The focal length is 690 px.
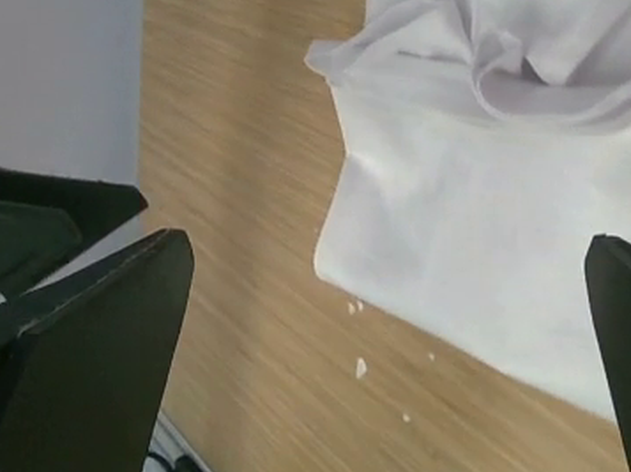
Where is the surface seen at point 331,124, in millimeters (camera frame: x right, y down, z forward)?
(11, -73, 454)

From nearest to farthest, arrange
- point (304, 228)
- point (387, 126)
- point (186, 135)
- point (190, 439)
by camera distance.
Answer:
point (387, 126)
point (304, 228)
point (186, 135)
point (190, 439)

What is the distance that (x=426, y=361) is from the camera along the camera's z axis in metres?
0.427

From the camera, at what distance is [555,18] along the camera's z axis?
0.937ft

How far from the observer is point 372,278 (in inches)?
15.69

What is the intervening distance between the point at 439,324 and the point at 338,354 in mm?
141

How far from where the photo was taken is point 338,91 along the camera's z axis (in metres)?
0.401

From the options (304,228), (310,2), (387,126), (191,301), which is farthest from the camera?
(191,301)

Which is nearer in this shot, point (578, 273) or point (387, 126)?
point (578, 273)

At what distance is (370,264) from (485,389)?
96 millimetres

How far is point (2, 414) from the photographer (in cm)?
8.6

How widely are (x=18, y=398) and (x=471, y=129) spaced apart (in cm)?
28.3

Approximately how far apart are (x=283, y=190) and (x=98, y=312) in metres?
0.405

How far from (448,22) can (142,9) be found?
1.304 ft

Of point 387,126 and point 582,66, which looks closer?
point 582,66

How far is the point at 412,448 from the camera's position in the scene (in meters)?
0.454

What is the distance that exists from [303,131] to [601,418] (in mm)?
263

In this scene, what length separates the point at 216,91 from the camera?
1.838 ft

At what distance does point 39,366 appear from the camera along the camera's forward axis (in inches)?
3.69

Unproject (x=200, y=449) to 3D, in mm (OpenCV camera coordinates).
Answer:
(-108, 205, 708)

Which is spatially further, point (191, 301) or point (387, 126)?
point (191, 301)

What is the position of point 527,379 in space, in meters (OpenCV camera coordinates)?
(0.105, 0.071, 0.341)

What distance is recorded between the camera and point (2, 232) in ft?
0.786
